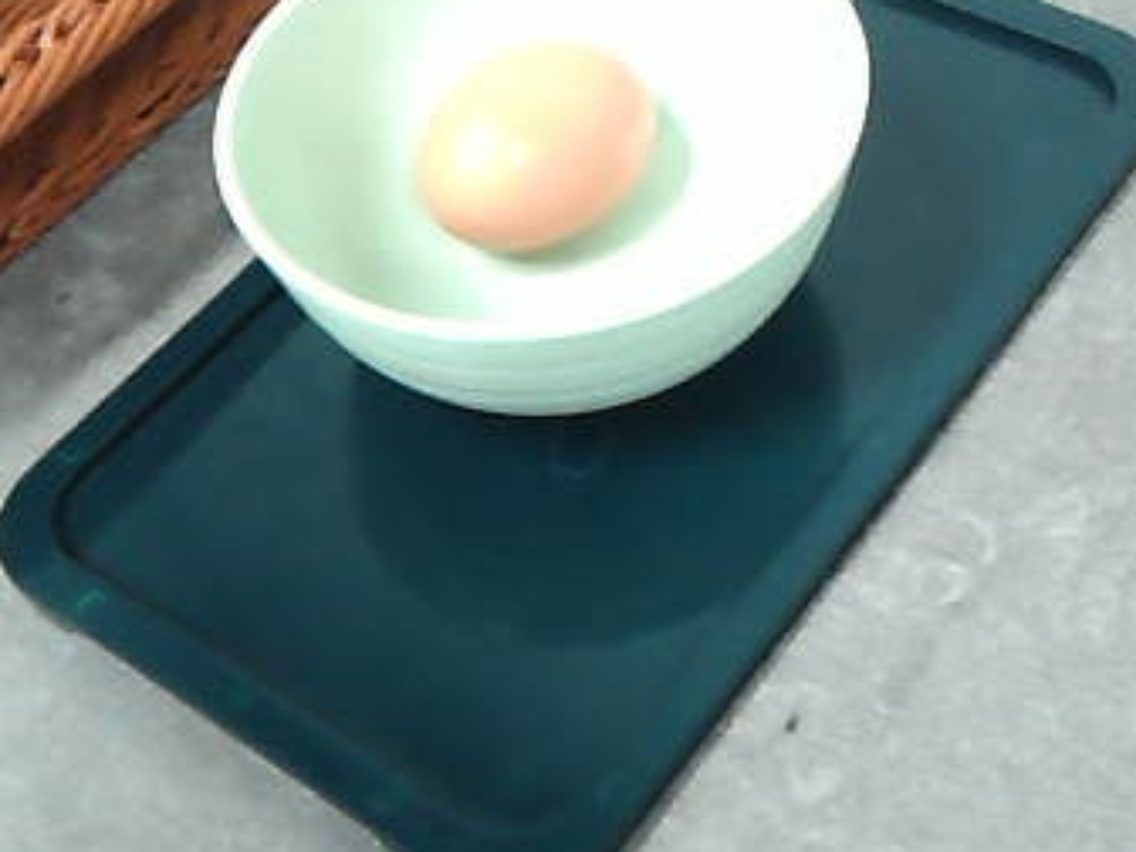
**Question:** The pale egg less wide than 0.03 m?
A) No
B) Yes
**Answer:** A

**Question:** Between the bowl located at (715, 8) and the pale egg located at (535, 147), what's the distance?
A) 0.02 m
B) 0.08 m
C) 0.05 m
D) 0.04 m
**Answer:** C

